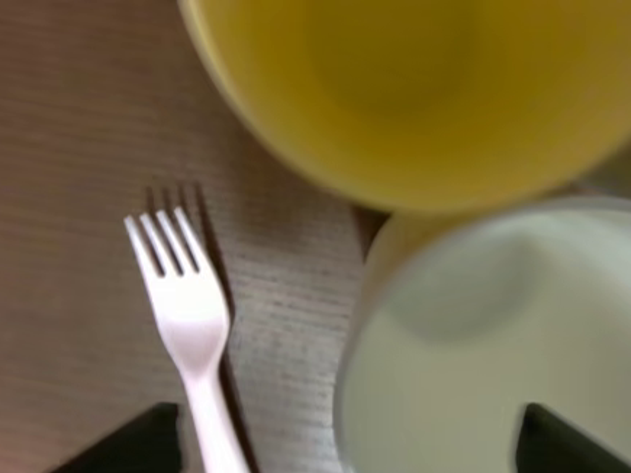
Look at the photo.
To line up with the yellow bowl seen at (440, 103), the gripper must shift right.
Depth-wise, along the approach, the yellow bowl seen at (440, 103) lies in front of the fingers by 7.7cm.
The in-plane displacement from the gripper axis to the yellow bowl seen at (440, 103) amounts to 3.1cm right and 5.3cm up.
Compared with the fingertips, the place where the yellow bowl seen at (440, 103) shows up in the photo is higher.
